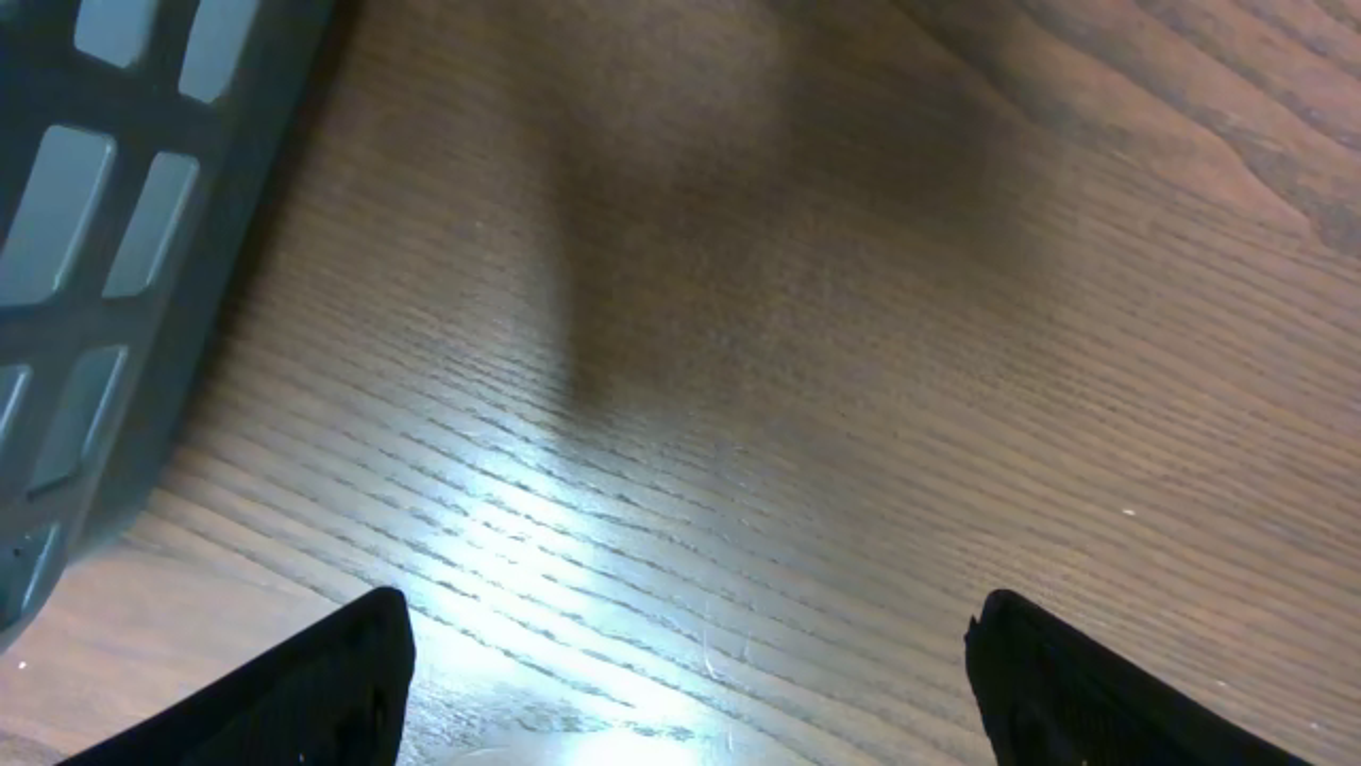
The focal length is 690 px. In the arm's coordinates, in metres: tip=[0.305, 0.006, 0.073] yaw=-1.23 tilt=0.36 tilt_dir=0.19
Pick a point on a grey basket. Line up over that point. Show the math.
Grey basket: at (149, 84)
Going straight down, the gripper lands at: (661, 482)
Offset right in the image ≈ -0.086 m
Offset up in the image ≈ 0.080 m
Image right, in the arm's axes = (cos(yaw), sin(yaw)) = (cos(-1.23), sin(-1.23)) = (0.334, -0.942)
Image up, in the arm's axes = (-sin(yaw), cos(yaw)) = (0.942, 0.334)
Move = offset right * image right + offset up * image up = -0.086 * (0.334, -0.942) + 0.080 * (0.942, 0.334) = (0.047, 0.108) m
Goal = tip + move = (0.305, 0.006) + (0.047, 0.108) = (0.352, 0.114) m
Distance to move = sqrt(0.047^2 + 0.108^2) = 0.118 m
Lined up to begin with (within 0.02 m)? 0.118 >= 0.02, so no
